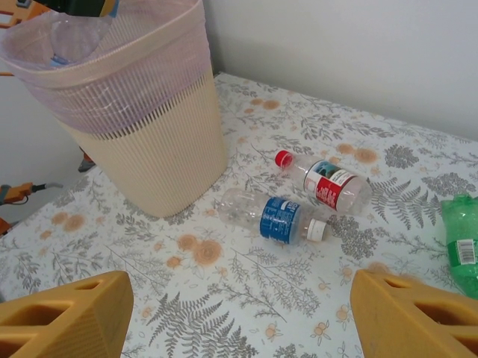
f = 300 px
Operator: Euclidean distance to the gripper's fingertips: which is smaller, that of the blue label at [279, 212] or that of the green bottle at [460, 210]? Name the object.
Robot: the blue label
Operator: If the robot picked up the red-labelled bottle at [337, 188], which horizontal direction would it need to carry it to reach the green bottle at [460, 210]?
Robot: right
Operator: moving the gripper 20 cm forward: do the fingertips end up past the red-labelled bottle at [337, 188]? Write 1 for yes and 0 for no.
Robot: 0
